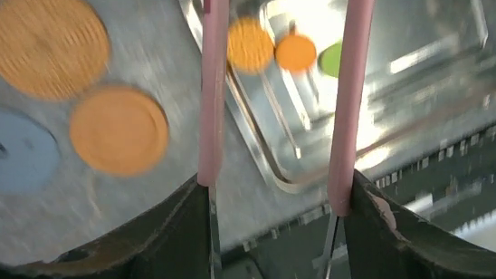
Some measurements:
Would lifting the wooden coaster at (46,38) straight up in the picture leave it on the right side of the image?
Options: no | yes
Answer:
no
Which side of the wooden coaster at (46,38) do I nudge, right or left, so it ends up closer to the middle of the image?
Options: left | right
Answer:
left
